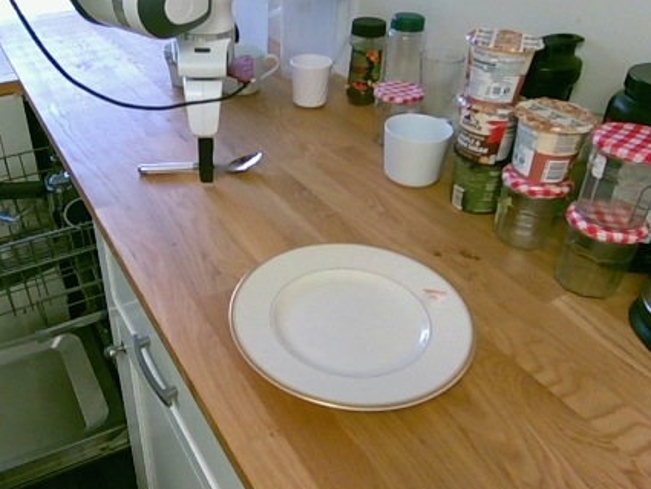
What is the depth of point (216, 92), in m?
0.773
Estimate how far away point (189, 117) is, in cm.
78.4
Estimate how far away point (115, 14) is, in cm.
72.2
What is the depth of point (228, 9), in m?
0.789
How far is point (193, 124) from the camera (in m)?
0.789
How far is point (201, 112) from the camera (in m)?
0.781
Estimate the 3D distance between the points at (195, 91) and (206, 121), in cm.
4.2
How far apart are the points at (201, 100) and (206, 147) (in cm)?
9.5
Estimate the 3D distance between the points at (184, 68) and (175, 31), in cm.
5.6
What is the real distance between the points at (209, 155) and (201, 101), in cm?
10.7
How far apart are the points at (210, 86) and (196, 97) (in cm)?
2.3
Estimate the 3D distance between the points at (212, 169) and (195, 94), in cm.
14.1
